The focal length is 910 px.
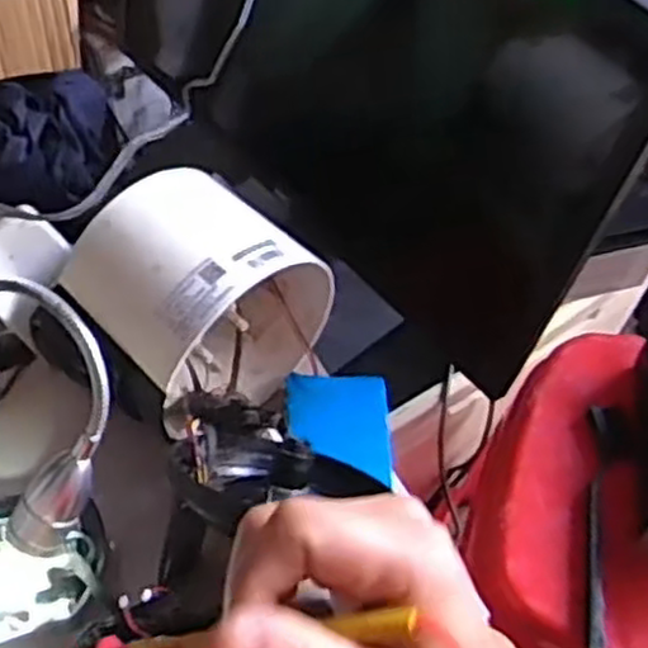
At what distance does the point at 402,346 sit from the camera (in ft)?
2.627

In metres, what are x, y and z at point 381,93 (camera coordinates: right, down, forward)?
(0.080, -0.322, 1.291)

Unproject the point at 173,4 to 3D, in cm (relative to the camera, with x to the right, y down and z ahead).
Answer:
(-17.9, -37.9, 110.0)

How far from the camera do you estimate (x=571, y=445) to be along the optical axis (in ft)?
2.112

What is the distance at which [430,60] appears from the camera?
4.093ft

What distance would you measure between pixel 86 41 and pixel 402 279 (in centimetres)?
54.6

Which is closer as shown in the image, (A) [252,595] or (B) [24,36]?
(A) [252,595]

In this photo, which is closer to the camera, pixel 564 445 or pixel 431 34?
pixel 564 445

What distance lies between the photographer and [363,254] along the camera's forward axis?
0.875 meters

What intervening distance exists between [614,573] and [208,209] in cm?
35.0

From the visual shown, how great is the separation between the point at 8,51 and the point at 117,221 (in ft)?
1.762

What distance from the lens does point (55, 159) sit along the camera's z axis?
1023 mm

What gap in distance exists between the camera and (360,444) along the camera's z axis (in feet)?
1.869

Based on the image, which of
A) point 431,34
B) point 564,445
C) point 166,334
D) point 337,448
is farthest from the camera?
point 431,34

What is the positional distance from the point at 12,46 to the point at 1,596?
0.650m

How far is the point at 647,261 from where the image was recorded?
856 mm

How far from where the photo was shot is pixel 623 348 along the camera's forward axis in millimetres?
670

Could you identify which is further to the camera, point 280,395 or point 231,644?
point 280,395

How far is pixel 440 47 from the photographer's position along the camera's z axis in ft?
4.088

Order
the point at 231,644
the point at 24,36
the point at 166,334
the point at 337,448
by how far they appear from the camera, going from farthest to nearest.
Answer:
the point at 24,36
the point at 337,448
the point at 166,334
the point at 231,644

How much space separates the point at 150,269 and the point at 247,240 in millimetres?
59

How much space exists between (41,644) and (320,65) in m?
1.022

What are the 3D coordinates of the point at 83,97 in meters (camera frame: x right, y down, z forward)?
(-0.282, -0.265, 1.075)
